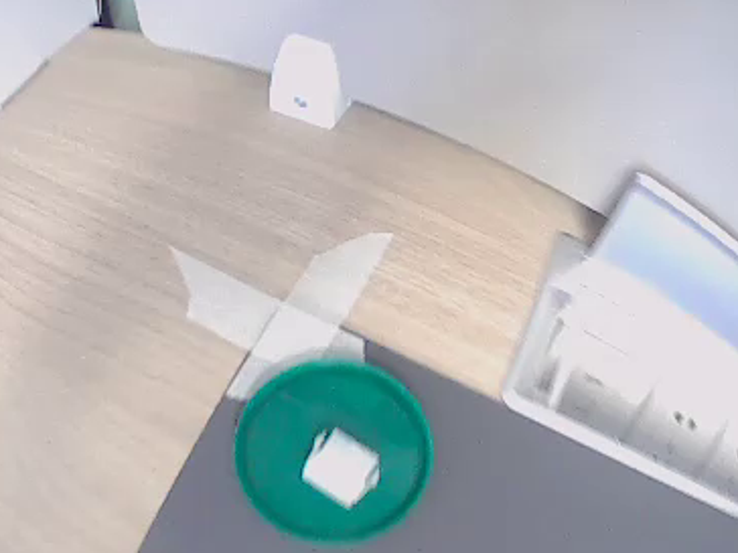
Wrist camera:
(1) In OpenGL-style texture coordinates with v = 0 at the bottom of the image, which has the smaller v, the green lid or the white wedge?
Solution: The green lid.
(2) Should I tell someone to clear more table space for the white terminal than for the green lid?
Solution: No.
(3) Would a sticker reading 'bigger of the pair' be misplaced if it went on the white terminal rather than the green lid?
Solution: Yes.
